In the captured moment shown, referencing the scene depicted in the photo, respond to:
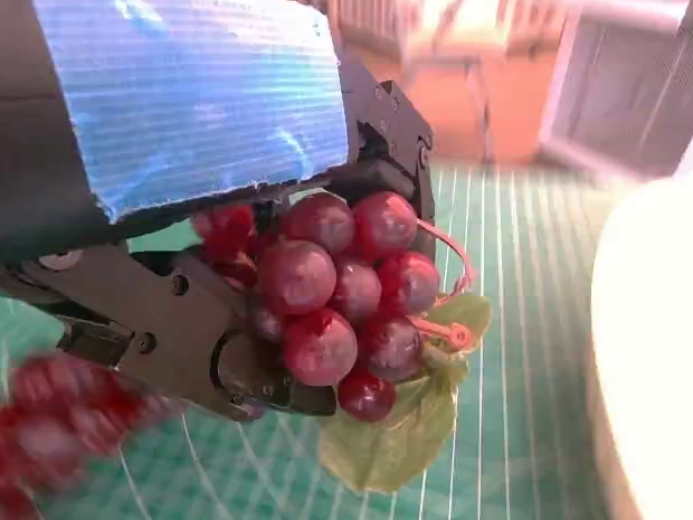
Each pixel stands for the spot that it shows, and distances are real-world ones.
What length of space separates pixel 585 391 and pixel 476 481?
0.07 meters

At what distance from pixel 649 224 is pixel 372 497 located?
0.551 ft

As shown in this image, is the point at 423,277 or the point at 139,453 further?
the point at 139,453

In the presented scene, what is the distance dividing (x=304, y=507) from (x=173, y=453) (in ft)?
0.19

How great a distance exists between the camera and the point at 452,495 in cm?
15.8

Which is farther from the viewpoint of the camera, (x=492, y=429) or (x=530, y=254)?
(x=530, y=254)

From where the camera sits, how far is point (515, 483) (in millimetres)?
161

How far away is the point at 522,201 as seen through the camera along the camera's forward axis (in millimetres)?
318

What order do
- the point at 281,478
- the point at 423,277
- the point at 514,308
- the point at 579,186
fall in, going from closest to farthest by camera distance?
the point at 423,277
the point at 281,478
the point at 514,308
the point at 579,186

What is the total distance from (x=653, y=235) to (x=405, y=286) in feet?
0.52

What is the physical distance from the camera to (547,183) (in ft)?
1.11

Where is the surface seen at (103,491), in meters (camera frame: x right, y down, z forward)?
(-0.091, 0.087, 0.163)

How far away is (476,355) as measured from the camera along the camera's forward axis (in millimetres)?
210

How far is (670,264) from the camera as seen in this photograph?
204mm

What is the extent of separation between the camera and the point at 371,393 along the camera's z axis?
107 mm

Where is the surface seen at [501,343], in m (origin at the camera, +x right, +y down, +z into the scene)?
(0.076, 0.041, 0.214)

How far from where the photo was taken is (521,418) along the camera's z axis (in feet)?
0.60
